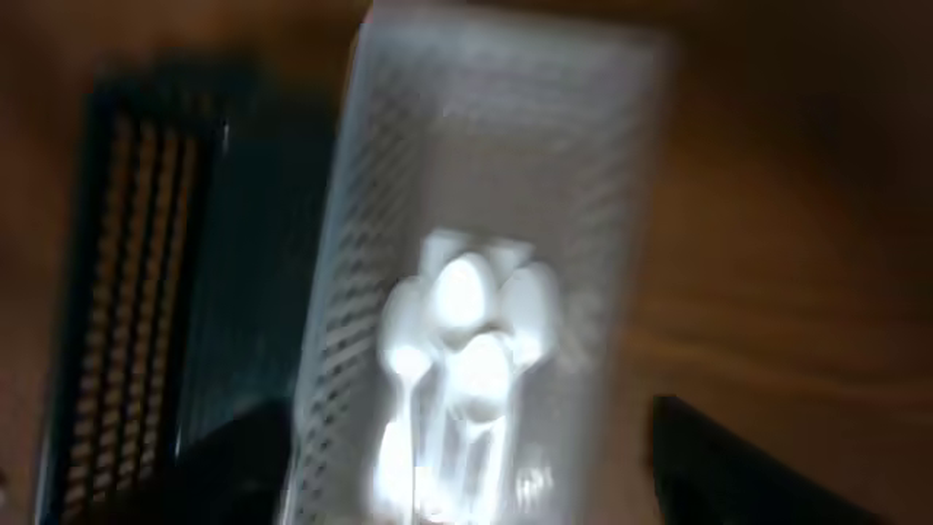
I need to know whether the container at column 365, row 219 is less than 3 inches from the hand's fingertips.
No
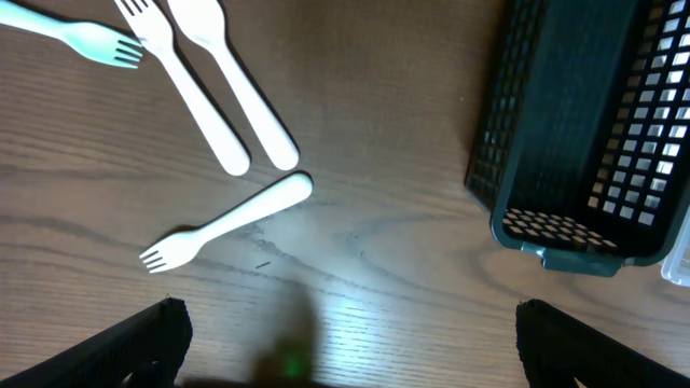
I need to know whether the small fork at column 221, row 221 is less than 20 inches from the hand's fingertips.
Yes
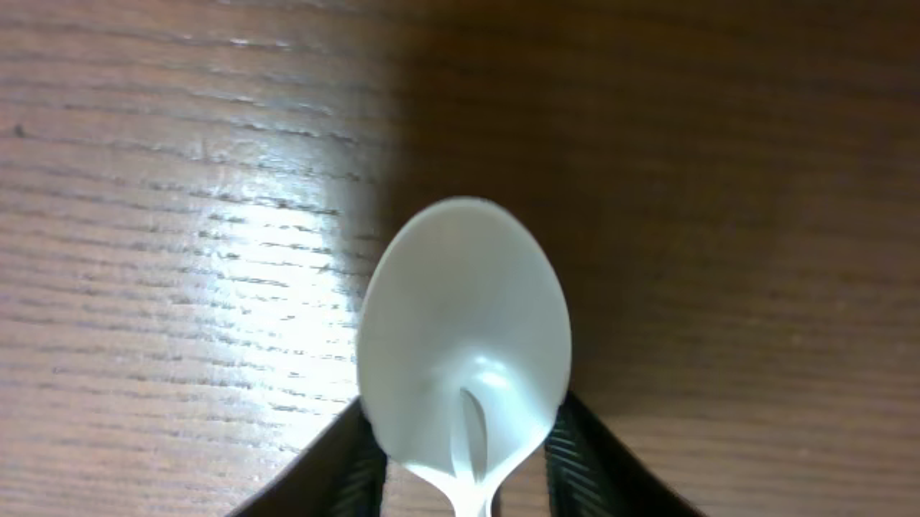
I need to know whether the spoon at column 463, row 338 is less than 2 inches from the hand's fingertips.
Yes
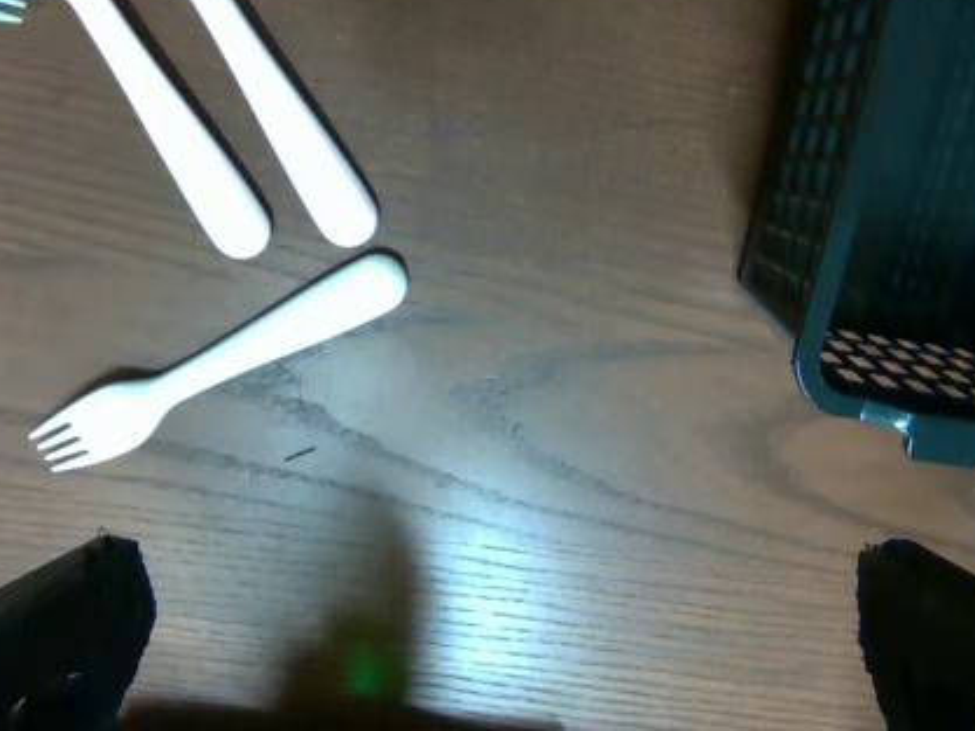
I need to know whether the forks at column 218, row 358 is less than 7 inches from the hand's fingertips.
No
